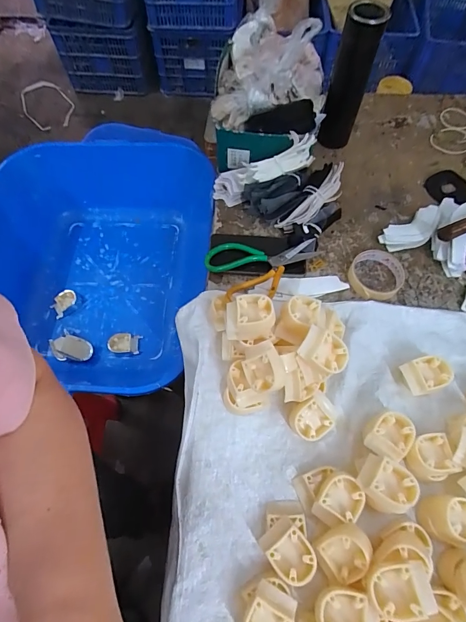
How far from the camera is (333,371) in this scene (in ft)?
1.450

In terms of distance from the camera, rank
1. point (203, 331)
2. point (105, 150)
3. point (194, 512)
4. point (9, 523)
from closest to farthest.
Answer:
point (9, 523)
point (194, 512)
point (203, 331)
point (105, 150)

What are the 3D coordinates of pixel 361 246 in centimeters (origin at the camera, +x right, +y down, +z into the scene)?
(22.9, -11.5, 63.1)

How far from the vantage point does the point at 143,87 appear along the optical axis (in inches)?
71.75

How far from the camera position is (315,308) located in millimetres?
493

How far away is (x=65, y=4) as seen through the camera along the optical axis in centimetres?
147.7

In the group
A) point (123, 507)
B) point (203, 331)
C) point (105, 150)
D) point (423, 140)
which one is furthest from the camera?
point (123, 507)

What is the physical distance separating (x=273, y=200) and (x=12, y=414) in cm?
50.1

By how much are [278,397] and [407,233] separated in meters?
0.372

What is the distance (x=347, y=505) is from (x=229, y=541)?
15.0 centimetres

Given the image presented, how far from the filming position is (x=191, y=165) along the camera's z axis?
2.882ft

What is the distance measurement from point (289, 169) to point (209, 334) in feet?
1.050

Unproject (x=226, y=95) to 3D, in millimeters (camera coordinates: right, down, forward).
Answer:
(-11, -369, 607)

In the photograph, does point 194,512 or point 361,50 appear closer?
point 194,512

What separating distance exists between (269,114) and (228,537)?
2.120 ft

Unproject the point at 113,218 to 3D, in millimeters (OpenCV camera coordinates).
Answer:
(-322, -248, 952)

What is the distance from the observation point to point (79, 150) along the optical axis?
2.844 feet

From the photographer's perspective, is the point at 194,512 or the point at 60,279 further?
the point at 60,279

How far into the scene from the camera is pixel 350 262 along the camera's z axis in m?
0.610

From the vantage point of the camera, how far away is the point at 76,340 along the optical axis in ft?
2.577

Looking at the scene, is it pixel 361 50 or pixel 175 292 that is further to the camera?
pixel 175 292

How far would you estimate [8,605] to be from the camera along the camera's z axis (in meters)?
0.209

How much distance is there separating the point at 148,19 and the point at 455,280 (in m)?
1.696
